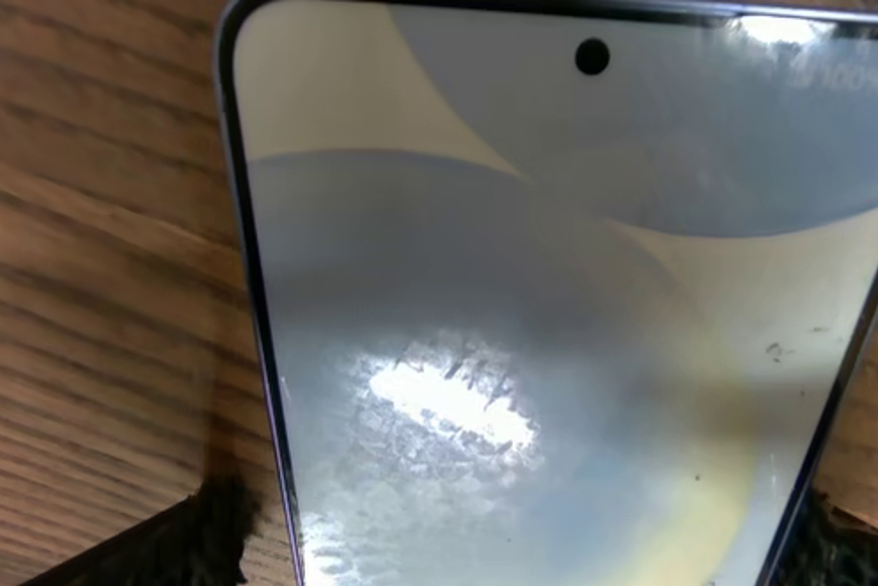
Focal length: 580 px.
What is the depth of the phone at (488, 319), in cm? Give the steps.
Actual span ≈ 7.8 cm
Edge pixels: (256, 319), (873, 319)
Apparent span = 873 − 256 = 617 px
Depth = focal length × actual span / apparent span = 580 × 7.8 / 617 = 7.3 cm
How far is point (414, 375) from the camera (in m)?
0.076
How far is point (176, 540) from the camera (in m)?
0.078
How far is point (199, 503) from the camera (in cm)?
8.6
